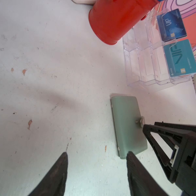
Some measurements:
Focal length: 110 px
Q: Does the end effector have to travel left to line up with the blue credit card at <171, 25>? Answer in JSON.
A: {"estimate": false}
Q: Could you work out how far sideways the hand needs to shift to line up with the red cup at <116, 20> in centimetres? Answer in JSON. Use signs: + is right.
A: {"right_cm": 3.9}
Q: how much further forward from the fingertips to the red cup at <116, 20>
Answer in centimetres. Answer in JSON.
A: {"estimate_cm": 18.9}
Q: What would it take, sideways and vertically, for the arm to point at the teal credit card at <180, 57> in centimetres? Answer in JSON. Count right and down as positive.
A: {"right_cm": 20.3, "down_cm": -4.8}
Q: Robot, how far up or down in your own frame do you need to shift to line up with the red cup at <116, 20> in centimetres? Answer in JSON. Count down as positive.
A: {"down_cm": -11.5}
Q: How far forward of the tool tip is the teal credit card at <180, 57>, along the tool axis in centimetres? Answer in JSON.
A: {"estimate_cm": 21.0}
